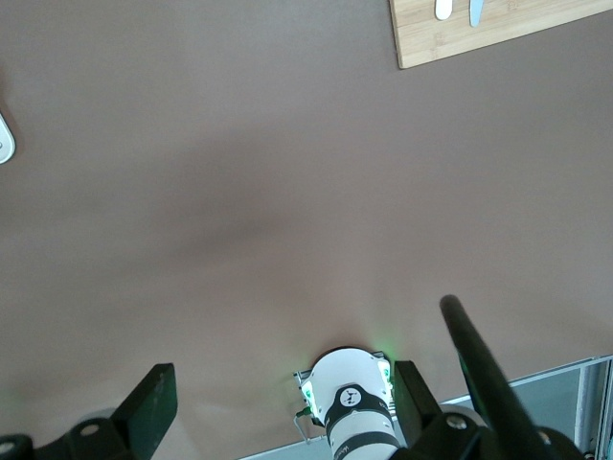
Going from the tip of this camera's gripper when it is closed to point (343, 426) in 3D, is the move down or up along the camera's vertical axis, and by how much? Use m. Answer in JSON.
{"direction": "down", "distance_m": 0.264}

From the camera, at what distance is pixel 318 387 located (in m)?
0.72

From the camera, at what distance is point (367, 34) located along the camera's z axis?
0.52 m

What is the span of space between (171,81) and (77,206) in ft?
0.81

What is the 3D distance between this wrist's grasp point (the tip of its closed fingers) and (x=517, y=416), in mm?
92

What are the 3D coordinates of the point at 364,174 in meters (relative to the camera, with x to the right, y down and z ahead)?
(0.091, -0.093, 0.607)

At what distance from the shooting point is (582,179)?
65.4 centimetres

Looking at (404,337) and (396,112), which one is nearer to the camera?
(396,112)

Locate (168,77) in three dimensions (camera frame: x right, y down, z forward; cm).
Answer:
(-19.8, -21.7, 51.7)

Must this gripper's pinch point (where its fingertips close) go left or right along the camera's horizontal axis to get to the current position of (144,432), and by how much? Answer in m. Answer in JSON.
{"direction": "left", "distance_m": 0.043}

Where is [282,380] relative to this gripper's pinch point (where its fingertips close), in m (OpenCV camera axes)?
(-0.044, 0.249, 0.600)

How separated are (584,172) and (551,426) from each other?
67.4 centimetres

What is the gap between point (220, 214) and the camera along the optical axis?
1.988 feet

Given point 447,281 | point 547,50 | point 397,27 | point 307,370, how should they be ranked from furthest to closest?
point 307,370 → point 447,281 → point 547,50 → point 397,27

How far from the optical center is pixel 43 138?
0.53 meters

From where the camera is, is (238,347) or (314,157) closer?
(314,157)

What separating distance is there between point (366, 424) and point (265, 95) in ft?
1.77

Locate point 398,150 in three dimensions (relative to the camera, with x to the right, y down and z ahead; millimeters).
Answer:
(145, -130, 597)

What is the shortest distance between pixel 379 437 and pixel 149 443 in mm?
548

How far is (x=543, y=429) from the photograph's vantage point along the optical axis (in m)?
0.10

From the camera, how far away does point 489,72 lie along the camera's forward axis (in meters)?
0.56

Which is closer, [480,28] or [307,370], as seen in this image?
[480,28]

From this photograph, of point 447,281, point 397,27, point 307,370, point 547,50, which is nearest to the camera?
point 397,27

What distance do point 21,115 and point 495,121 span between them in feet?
2.33

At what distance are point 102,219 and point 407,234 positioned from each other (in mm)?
511

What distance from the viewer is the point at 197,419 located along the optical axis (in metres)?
0.78

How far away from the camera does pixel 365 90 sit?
21.80 inches
